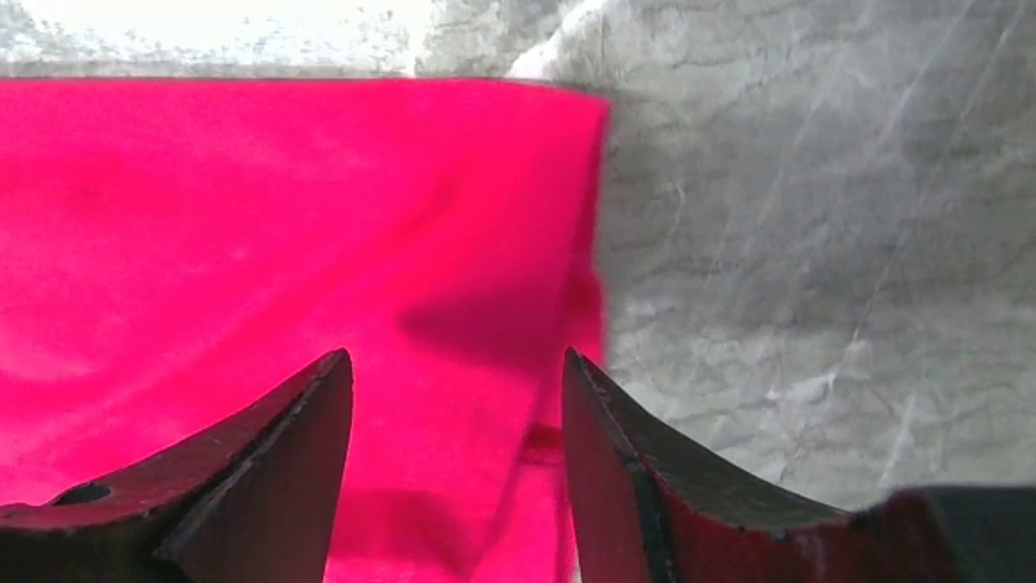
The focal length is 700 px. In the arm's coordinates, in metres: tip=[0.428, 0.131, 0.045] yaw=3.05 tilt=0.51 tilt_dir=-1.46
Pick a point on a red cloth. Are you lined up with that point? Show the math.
Red cloth: at (129, 254)
Spot straight below the gripper: (470, 317)
Offset right in the picture ≈ -0.089 m
Offset up in the picture ≈ 0.014 m
Picture right, in the arm's axes = (cos(yaw), sin(yaw)) = (cos(3.05), sin(3.05)) = (-0.996, 0.091)
Picture up, in the arm's axes = (-sin(yaw), cos(yaw)) = (-0.091, -0.996)
Move = offset right * picture right + offset up * picture up = -0.089 * (-0.996, 0.091) + 0.014 * (-0.091, -0.996) = (0.087, -0.022) m
Goal = tip + move = (0.428, 0.131) + (0.087, -0.022) = (0.515, 0.109) m
Distance to move = sqrt(0.087^2 + (-0.022)^2) = 0.090 m
Lined up (within 0.02 m)? 0.090 >= 0.02, so no
